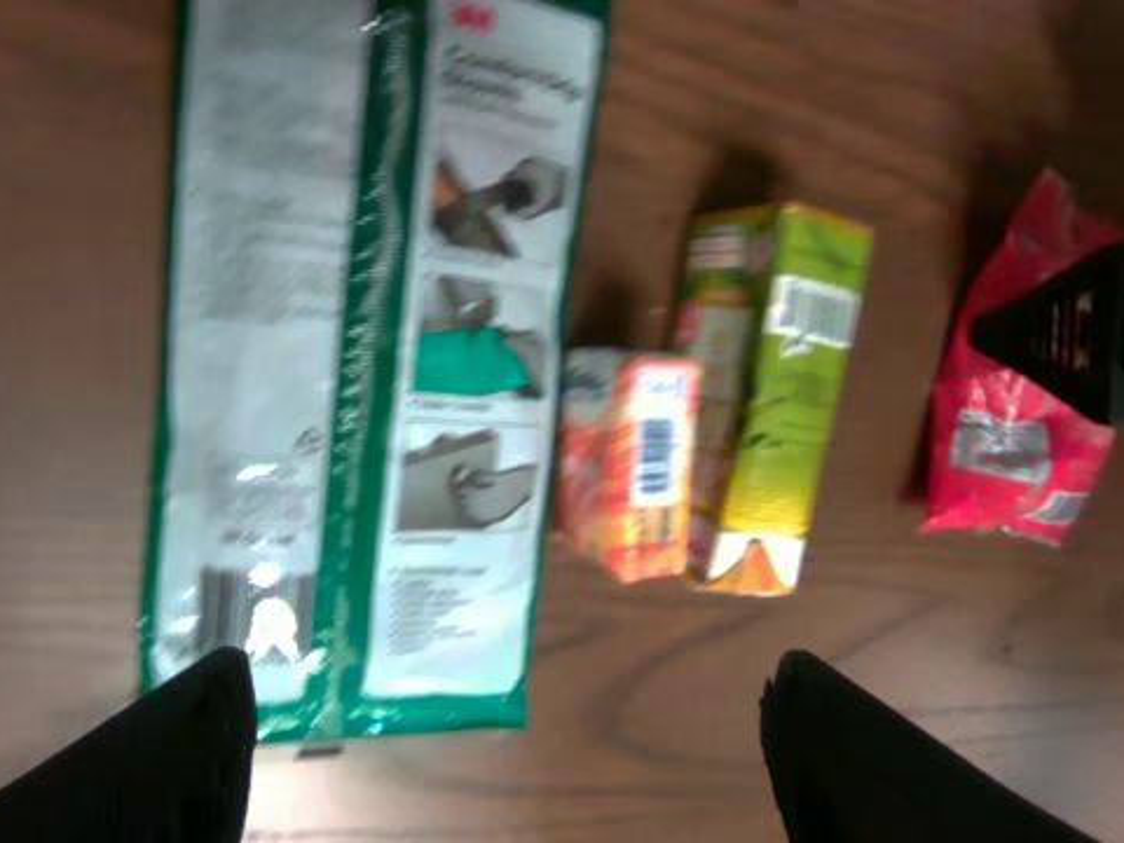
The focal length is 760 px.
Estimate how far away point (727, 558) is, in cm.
25.6
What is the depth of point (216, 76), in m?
0.22
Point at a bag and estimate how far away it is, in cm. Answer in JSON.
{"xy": [387, 115], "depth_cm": 23.9}
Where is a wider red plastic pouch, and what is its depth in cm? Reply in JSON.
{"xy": [1017, 446], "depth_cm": 34.5}
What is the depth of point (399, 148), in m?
0.24
